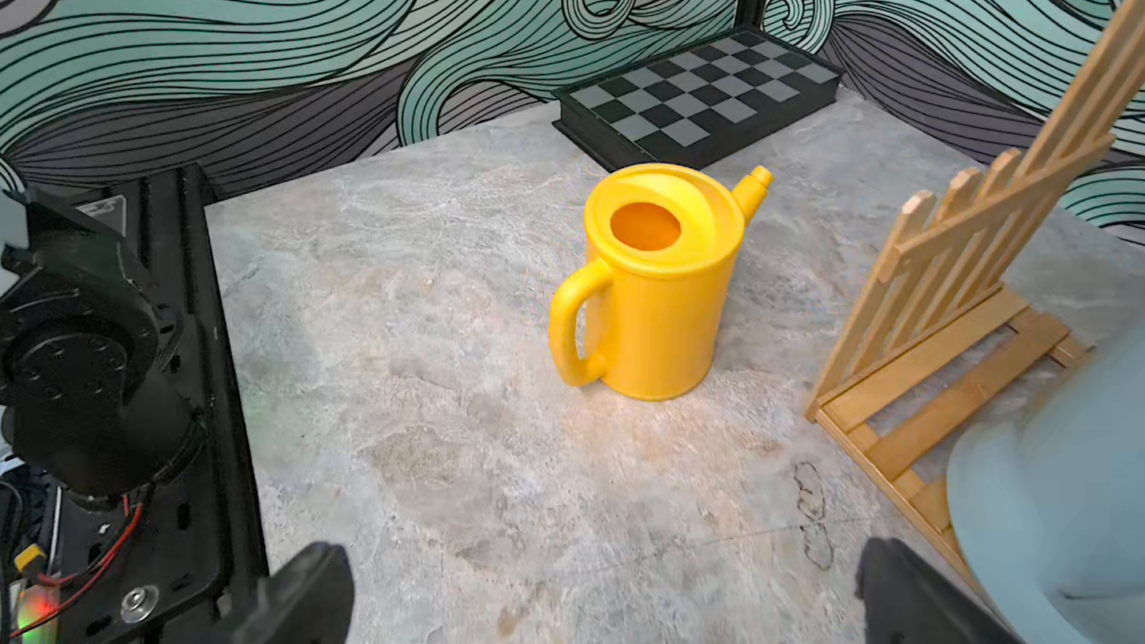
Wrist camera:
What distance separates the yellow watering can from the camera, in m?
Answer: Approx. 0.328 metres
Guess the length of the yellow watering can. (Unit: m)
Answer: Approx. 0.142 metres
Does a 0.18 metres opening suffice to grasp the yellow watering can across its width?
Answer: Yep
